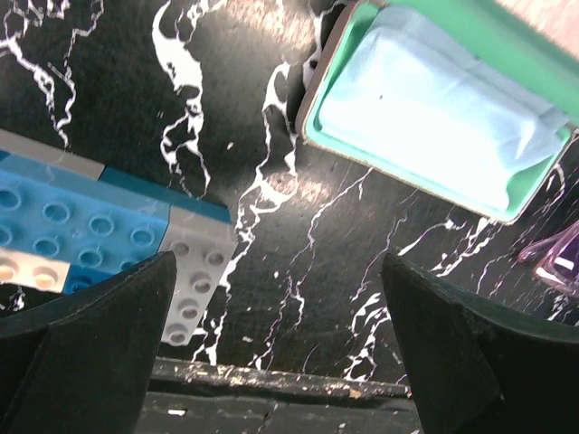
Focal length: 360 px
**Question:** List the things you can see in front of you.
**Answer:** Toy building bricks, a green container, a light blue cloth, a purple object, a marbled surface, gripper fingers

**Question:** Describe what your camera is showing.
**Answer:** Two dark gripper fingers reach over a black surface with white marble-like veins, with blue, grey and pale studded toy bricks on the left, a green container holding a folded light blue cloth at the upper right, and part of a purple object at the right edge.

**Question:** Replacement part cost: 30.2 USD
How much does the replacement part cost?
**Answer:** The replacement part costs 30.2 USD.

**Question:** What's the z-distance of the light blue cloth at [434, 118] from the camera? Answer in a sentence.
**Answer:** The camera is 7.4 in from the light blue cloth at [434, 118].

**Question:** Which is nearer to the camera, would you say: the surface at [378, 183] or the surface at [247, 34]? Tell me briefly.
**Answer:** The surface at [247, 34], by the look of it.

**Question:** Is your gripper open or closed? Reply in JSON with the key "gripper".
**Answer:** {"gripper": "open"}

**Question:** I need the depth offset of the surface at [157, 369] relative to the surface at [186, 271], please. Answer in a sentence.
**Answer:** It's 3.2 in deeper.

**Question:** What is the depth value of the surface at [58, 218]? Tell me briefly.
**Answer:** Roughly 5.3 in.

